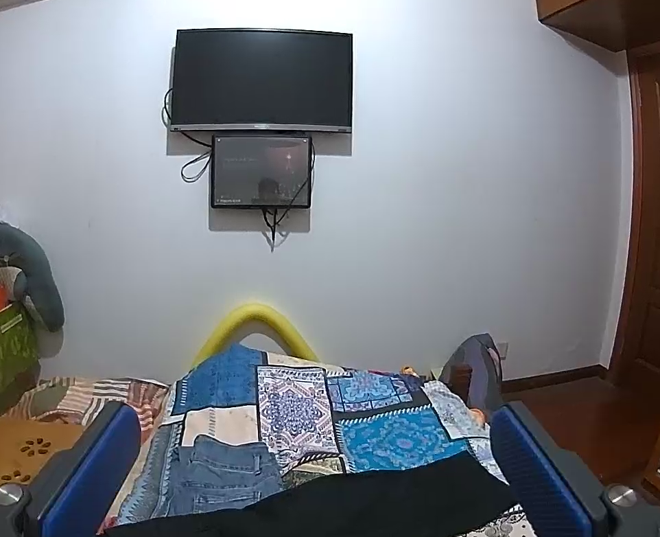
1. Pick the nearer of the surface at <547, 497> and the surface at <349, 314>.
The closer one is the surface at <547, 497>.
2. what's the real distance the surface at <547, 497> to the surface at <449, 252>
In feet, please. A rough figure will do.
About 6 feet apart.
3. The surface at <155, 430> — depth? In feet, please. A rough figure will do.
About 3 feet from the camera.
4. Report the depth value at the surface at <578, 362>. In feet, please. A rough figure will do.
Approximately 7 feet.
